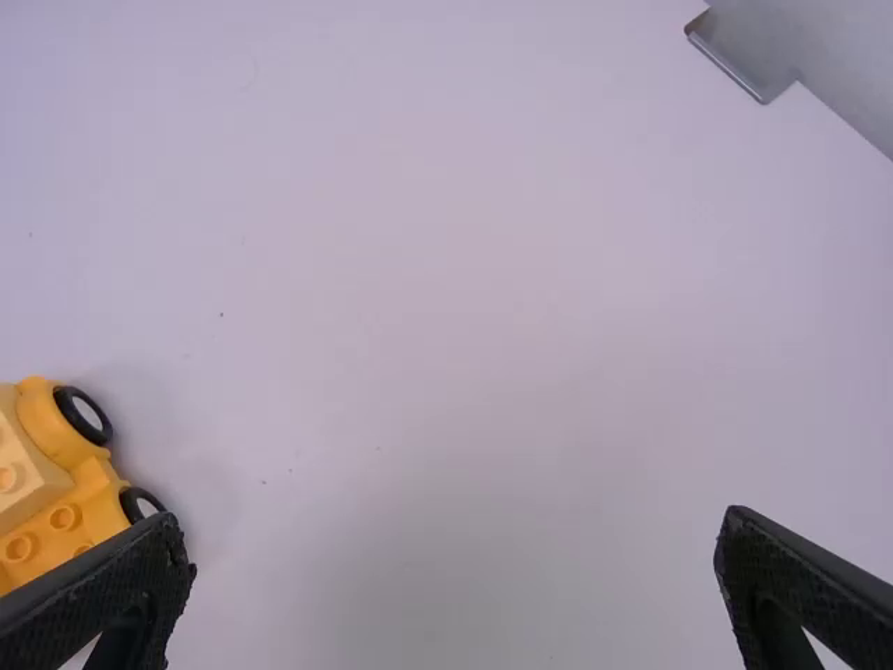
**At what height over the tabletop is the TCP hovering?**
I'd estimate 0.128 metres.

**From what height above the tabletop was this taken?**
The camera is at 0.229 metres.

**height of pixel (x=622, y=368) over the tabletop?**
It's 0.000 metres up.

